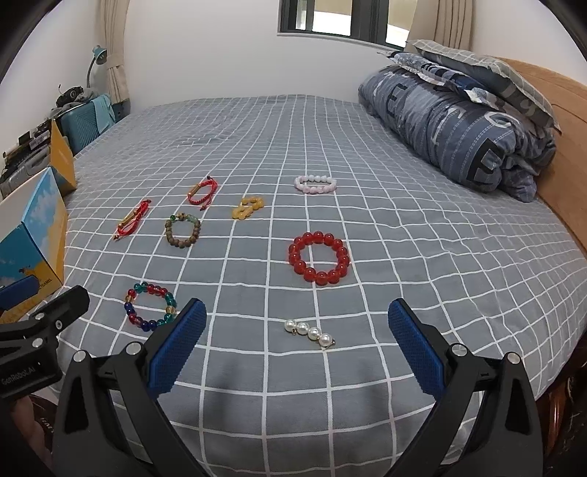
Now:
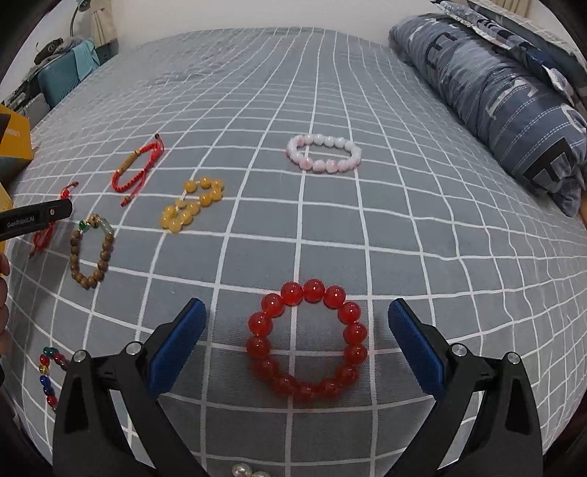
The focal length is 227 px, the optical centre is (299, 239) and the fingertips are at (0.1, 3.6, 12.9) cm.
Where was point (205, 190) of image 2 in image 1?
[253, 203]
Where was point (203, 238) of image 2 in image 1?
[259, 220]
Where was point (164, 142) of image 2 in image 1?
[216, 181]
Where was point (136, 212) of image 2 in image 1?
[212, 213]
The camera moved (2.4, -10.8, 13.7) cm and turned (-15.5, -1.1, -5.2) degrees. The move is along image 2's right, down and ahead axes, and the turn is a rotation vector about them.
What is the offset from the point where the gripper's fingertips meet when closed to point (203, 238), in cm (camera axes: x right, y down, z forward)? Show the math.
In image 1: (259, 220)
Lens distortion: small
Without the rotation = (259, 220) rotated by (15.5, 1.1, 5.2) degrees = (266, 152)
Parallax in y = 152 - 238 = -86 px
Pixels from centre = 152 - 239 = -87 px
Depth = (focal length * move down - pixels from centre * move ahead) / parallax = (227 * (-10.8) - (-87) * 13.7) / (-86) = (-2451.6 - (-1191.9)) / (-86) = -1259.7 / (-86) = 14.6 cm
Right of the camera ~ -6.7 cm
Down from the camera ~ -0.1 cm
From the fingertips = (right, down, depth) - fingertips = (-6.7, -0.1, 14.6) - (0.1, 3.6, 12.9) = (-6.8, -3.7, 1.7) cm
Between the fingers? no
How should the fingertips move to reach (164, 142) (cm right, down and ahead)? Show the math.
In image 1: (216, 181)
Lens distortion: too large to triangulate
Depth by eye ~ 21.3 cm
Right of the camera ~ -15.9 cm
Down from the camera ~ -11.3 cm
From the fingertips = (right, down, depth) - fingertips = (-15.9, -11.3, 21.3) - (0.1, 3.6, 12.9) = (-16.0, -14.9, 8.4) cm
Between the fingers? no
